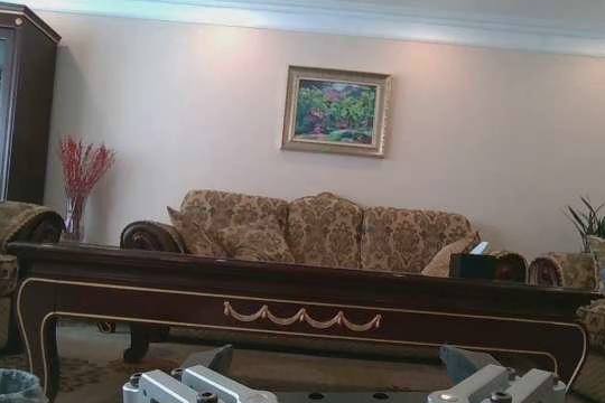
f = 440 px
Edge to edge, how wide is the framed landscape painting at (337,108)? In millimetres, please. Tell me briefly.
The framed landscape painting at (337,108) has a width of 793mm.
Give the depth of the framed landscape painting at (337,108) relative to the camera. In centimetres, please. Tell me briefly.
The camera sees the framed landscape painting at (337,108) at a depth of 337.8cm.
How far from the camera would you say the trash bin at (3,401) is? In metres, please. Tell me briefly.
From the viewpoint of this photo, the trash bin at (3,401) is 0.699m away.
